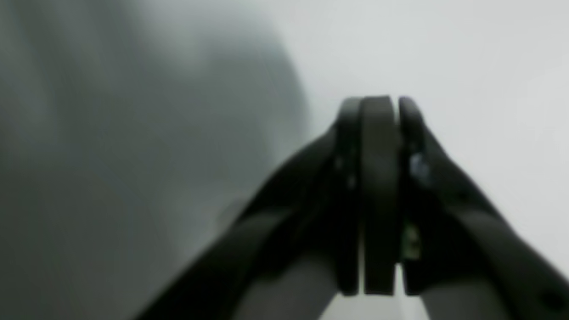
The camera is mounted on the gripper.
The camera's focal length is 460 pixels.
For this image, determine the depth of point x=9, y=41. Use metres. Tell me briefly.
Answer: It's about 0.215 m away.
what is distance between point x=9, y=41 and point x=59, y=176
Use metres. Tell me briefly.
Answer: The distance is about 0.060 m.
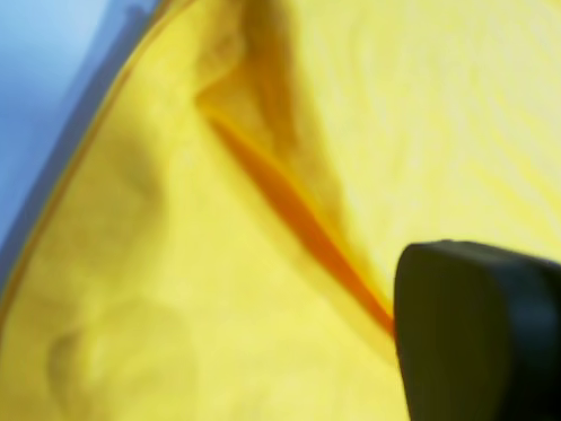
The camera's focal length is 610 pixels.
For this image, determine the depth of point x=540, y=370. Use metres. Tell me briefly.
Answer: It's about 0.070 m away.
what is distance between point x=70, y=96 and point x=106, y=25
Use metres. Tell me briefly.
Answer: The distance is about 0.023 m.
